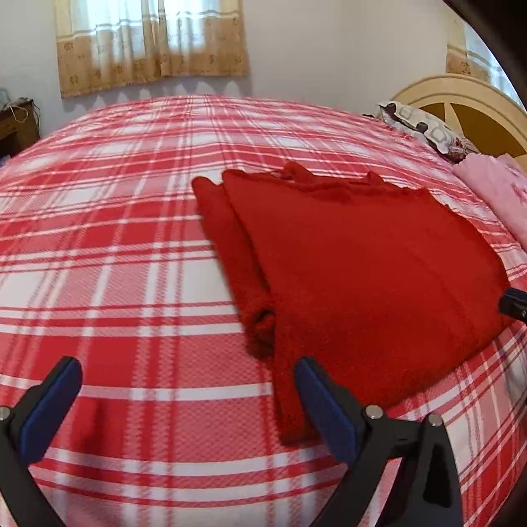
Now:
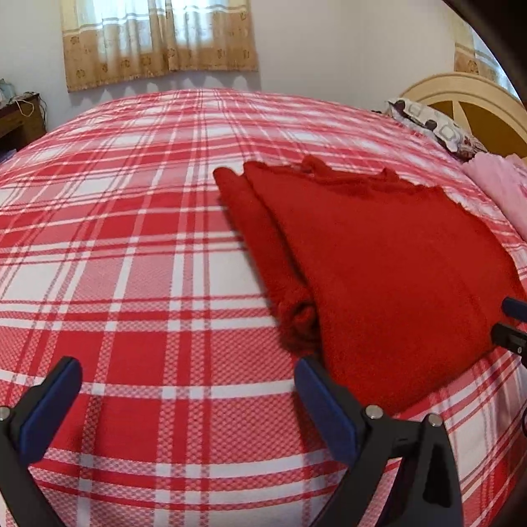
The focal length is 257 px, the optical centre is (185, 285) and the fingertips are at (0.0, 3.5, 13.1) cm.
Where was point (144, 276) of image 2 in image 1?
[121, 284]
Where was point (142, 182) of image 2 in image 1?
[125, 191]
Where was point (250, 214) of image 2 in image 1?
[224, 222]
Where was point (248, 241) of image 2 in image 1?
[219, 249]
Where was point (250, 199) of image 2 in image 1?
[224, 208]
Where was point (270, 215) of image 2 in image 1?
[241, 224]
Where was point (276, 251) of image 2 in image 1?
[245, 260]
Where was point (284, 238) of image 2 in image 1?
[252, 246]
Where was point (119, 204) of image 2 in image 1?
[102, 214]
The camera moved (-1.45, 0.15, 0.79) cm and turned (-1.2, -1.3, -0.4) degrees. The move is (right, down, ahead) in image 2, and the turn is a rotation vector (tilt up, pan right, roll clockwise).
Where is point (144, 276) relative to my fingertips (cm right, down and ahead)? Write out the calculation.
Match in image 1: (121, 284)
Lens distortion: too large to triangulate
Depth by eye ≈ 17.5 cm
Right of the camera = (x - centre x) × depth / focal length = (144 - 185) × 17.5 / 257 = -2.8 cm
Down from the camera = (y - centre y) × depth / focal length = (276 - 285) × 17.5 / 257 = -0.6 cm
Offset = (right, down, depth) - fingertips = (-2.8, -0.6, 17.5) - (0.0, 3.5, 13.1) = (-2.8, -4.1, 4.4) cm
Is that point where the fingertips would close? no
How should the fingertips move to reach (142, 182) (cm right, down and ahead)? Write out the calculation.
Match in image 1: (125, 191)
Lens distortion: too large to triangulate
Depth by eye ≈ 27.4 cm
Right of the camera ≈ -4.9 cm
Down from the camera ≈ -11.8 cm
Offset = (right, down, depth) - fingertips = (-4.9, -11.8, 27.4) - (0.0, 3.5, 13.1) = (-4.9, -15.3, 14.3) cm
Is that point where the fingertips would close? no
